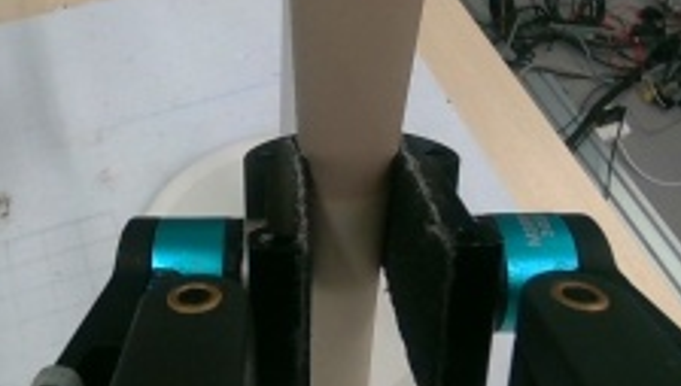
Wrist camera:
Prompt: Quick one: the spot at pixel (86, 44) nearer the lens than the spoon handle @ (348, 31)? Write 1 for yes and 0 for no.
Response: 0

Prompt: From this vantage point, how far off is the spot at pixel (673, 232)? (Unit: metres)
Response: 1.291 metres

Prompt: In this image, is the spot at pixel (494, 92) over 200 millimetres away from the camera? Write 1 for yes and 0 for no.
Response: 1

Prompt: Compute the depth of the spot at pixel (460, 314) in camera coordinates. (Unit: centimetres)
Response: 7.7 centimetres

